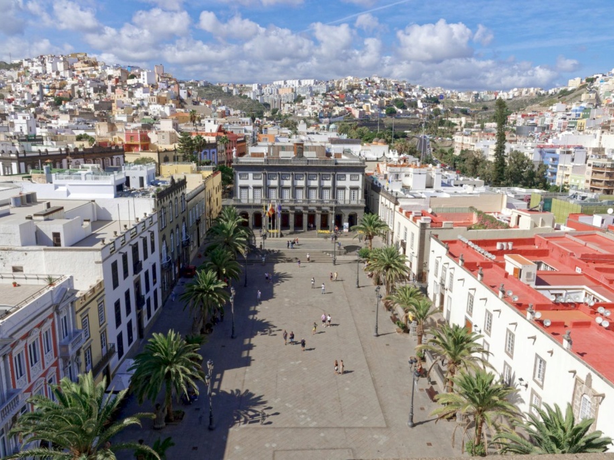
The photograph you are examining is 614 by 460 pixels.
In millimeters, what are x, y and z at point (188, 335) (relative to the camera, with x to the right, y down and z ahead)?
(-7458, 6648, 29171)

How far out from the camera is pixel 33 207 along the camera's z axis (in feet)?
116

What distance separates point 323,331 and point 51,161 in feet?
165

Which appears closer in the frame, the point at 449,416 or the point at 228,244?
the point at 449,416

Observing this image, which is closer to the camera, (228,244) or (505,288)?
(505,288)

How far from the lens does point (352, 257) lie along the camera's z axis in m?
58.9

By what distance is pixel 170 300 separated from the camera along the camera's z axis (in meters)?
42.8

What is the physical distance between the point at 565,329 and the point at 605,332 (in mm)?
1873

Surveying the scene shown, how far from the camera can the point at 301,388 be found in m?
29.4

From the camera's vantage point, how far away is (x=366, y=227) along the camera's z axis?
5311 cm

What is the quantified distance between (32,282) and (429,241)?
33265 mm

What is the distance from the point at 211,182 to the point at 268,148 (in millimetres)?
11912

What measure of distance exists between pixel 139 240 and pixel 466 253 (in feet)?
82.1

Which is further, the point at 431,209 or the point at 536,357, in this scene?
the point at 431,209

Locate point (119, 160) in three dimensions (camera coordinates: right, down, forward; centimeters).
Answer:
(-3170, -1175, 7834)

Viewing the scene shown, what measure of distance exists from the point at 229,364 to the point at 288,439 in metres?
9.10

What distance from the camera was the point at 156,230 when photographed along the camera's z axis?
127ft

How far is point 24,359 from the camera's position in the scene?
63.4 ft

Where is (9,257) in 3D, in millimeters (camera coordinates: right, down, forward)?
(-16896, 1570, 26229)

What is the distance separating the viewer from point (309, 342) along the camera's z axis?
35913 mm

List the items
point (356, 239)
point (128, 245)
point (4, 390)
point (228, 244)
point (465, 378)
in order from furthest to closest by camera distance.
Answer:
point (356, 239) → point (228, 244) → point (128, 245) → point (465, 378) → point (4, 390)

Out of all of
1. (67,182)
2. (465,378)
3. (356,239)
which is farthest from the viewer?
(356,239)

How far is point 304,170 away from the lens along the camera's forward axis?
68.1 metres
